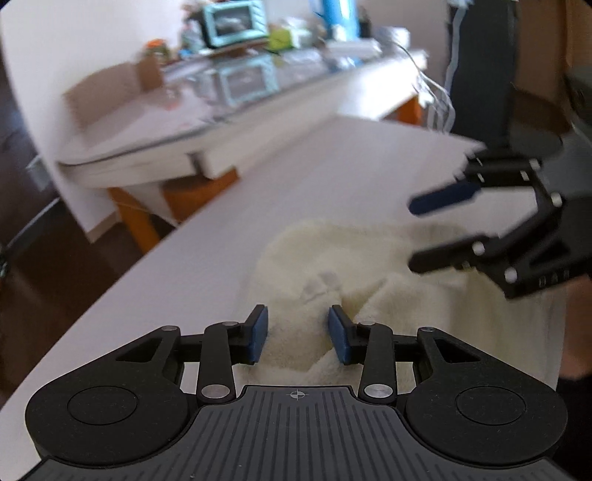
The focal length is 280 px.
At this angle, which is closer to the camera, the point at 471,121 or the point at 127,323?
the point at 127,323

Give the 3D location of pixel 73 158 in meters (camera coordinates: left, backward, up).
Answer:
(0.402, -0.361, 0.154)

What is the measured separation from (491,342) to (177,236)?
0.317 metres

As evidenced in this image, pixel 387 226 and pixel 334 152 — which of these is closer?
pixel 387 226

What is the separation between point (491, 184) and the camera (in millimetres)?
163

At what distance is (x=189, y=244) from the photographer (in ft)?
0.923

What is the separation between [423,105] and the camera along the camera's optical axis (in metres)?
0.922

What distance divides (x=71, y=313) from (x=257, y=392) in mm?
1604

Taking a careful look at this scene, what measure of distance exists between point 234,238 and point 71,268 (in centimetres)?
173.7

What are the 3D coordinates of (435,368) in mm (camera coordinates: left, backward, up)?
(-39, -65, -35)

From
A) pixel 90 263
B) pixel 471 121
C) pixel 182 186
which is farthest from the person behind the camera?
pixel 90 263

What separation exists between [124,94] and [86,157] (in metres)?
1.232

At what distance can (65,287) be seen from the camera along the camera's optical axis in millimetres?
1216

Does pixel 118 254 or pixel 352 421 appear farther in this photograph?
pixel 118 254

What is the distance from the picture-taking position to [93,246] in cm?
143.9

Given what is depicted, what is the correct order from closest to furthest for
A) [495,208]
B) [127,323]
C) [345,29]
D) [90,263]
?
[127,323] → [495,208] → [345,29] → [90,263]

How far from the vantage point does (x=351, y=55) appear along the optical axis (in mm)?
579

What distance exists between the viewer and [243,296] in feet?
0.705

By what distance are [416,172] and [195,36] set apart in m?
1.677

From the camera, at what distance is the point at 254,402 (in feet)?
0.178

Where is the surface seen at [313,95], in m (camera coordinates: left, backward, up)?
(-0.027, -0.392, 0.233)

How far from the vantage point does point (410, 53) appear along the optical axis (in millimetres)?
655

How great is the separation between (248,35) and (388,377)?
6.528 feet
